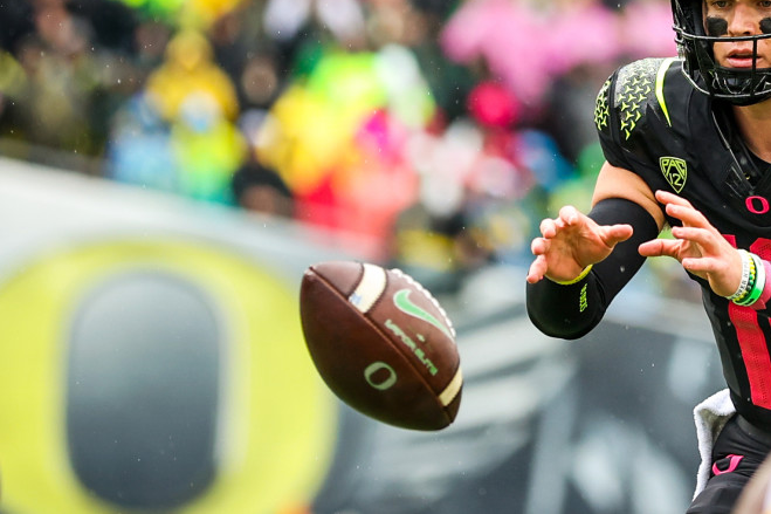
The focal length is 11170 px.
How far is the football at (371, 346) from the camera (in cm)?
1396.2
